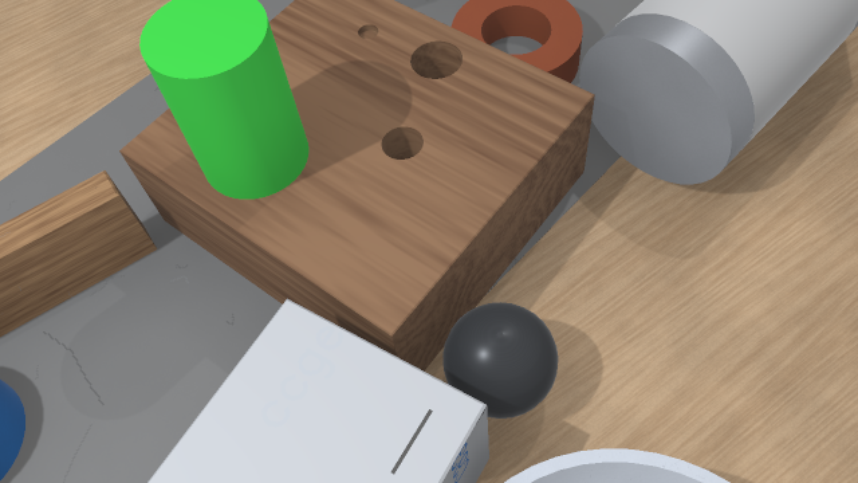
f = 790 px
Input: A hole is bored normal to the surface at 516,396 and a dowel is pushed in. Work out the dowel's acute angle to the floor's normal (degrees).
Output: 64°
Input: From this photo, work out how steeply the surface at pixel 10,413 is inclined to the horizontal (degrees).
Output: 90°
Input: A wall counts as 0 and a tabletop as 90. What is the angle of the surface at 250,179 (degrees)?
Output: 0°
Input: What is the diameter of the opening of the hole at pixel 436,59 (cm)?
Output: 2cm
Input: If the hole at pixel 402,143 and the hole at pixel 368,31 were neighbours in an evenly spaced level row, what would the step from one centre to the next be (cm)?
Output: 6cm
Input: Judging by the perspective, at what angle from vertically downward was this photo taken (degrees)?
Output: 33°
